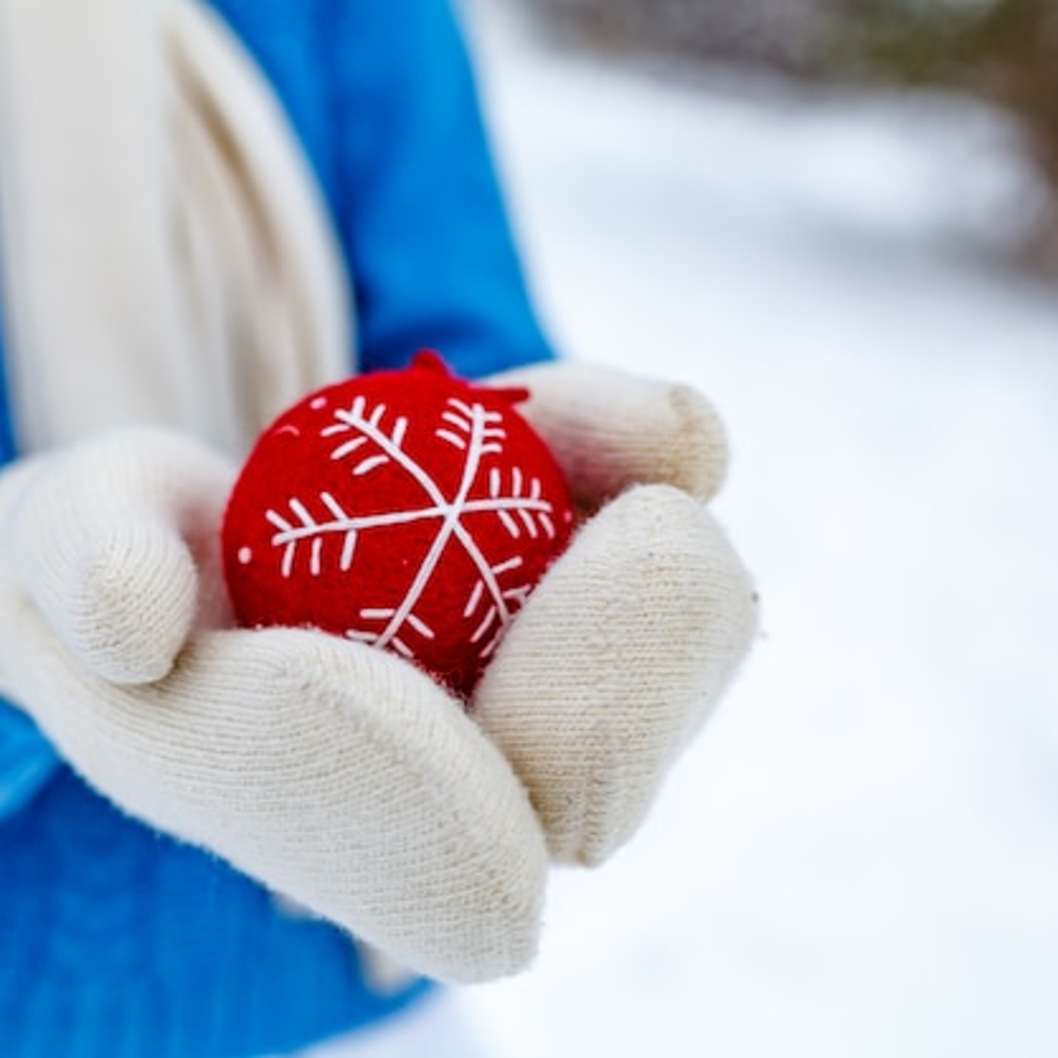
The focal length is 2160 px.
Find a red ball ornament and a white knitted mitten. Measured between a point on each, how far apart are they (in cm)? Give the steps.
Red ball ornament: at (397, 516), depth ~ 51.4 cm
White knitted mitten: at (237, 711), depth ~ 48.1 cm
Difference in the image plane ~ 5.6 cm
Depth difference = 51.4 - 48.1 = 3.3 cm
Total distance = sqrt(difference in the image plane**2 + depth difference**2) = sqrt(5.6**2 + 3.3**2) = 6.5 cm
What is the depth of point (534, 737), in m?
0.49
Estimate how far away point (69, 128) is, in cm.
64.6
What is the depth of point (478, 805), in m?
0.47
